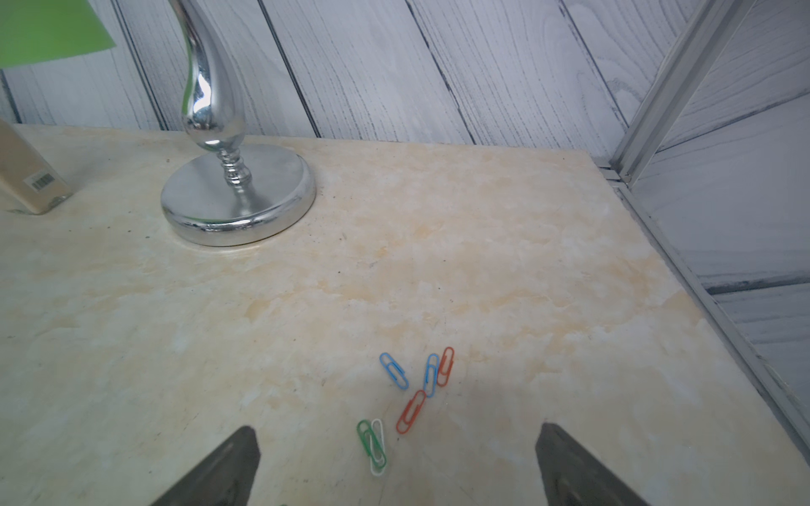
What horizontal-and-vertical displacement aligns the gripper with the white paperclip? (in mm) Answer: left by 13 millimetres / down by 74 millimetres
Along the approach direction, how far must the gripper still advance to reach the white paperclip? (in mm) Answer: 30 millimetres
